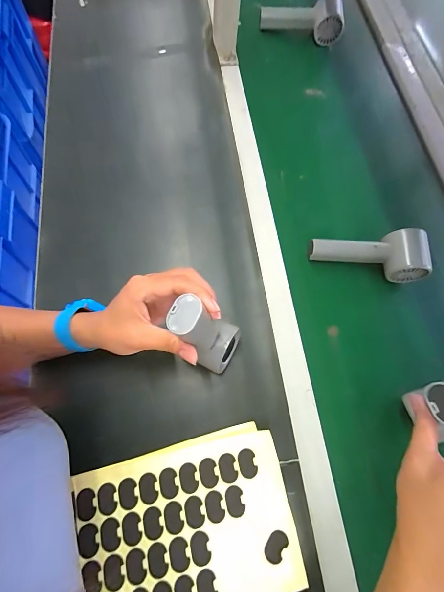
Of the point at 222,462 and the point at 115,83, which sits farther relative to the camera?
the point at 115,83

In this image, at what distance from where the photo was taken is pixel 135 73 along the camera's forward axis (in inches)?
21.73

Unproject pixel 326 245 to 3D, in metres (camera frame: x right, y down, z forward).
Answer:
(0.142, -0.069, 0.407)

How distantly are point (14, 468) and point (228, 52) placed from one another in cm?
67.9

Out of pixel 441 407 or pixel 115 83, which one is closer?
pixel 441 407

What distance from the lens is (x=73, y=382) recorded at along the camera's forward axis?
0.417 m

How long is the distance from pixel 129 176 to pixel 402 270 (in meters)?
0.436

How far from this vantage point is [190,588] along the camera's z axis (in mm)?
305

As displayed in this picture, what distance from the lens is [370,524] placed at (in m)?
0.334

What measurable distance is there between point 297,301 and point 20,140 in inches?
28.47

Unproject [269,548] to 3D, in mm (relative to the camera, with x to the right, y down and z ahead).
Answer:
(49, 259, 314)

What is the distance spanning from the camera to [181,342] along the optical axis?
26.4 cm

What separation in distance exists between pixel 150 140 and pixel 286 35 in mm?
368

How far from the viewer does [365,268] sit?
443 millimetres

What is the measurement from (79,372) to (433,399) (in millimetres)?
407

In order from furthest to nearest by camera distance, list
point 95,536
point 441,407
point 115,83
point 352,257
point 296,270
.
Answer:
point 115,83 > point 296,270 > point 352,257 > point 95,536 > point 441,407

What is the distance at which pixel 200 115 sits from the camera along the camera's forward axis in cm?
49.4

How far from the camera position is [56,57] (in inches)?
21.89

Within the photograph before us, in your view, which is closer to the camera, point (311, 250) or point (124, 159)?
point (311, 250)

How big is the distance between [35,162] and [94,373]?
630mm

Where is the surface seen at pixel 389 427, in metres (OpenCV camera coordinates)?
(0.214, 0.167, 0.384)

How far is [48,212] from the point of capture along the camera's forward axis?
1.580 feet

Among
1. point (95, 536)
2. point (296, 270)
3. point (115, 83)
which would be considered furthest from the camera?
point (115, 83)
